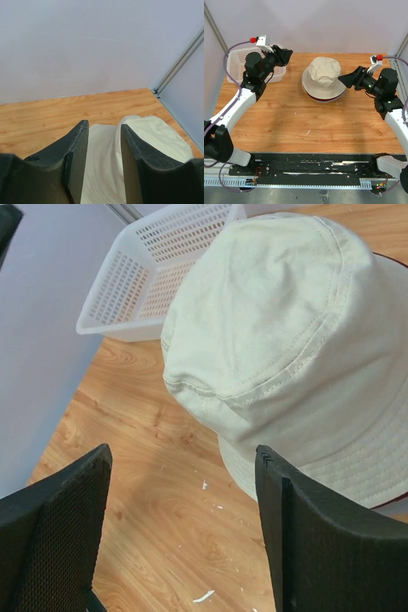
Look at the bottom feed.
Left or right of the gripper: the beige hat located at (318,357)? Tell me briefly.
To line up with the beige hat located at (318,357), the gripper must shift right.

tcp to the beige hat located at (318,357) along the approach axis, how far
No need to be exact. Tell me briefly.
The axial distance from the jaws to the beige hat located at (318,357) is 61 millimetres.

